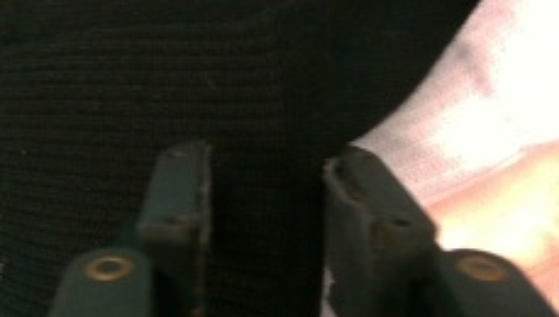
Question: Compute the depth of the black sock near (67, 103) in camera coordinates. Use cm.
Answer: 10.8 cm

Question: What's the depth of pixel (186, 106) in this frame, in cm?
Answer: 9.8 cm

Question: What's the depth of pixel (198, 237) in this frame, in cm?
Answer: 7.1 cm

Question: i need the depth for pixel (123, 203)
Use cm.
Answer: 10.1 cm

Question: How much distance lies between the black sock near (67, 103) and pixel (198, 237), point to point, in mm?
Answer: 55 mm

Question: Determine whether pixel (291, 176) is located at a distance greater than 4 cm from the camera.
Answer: Yes

